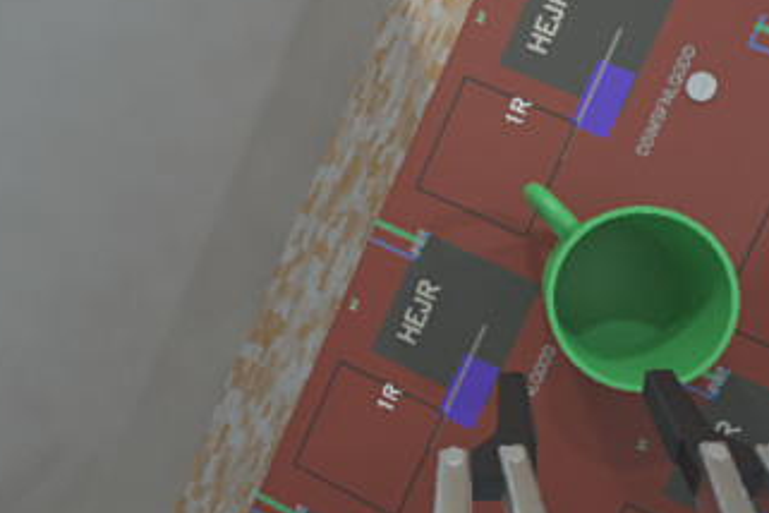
Specify the displacement of the fingertips to the coin at pixel x=700, y=87, resolved along the gripper's left-right, up-down and forward-back axes. [cm]
11.5 cm to the right, 5.1 cm up, 22.2 cm forward
How far past the fingertips, in the pointing direction, is the mug at pixel x=636, y=291 (cm)?
approx. 16.8 cm
How far is it, along the gripper's heading, from the fingertips to the point at x=712, y=125 (cm)?
approx. 21.2 cm
What's the planar correction from the current tool axis to the point at x=712, y=125 (cm)?
12.3 cm to the right, 2.9 cm up
To get my fingers lined up with the mug at pixel x=636, y=291, which way and how far do I move sideways (cm)?
7.5 cm to the right
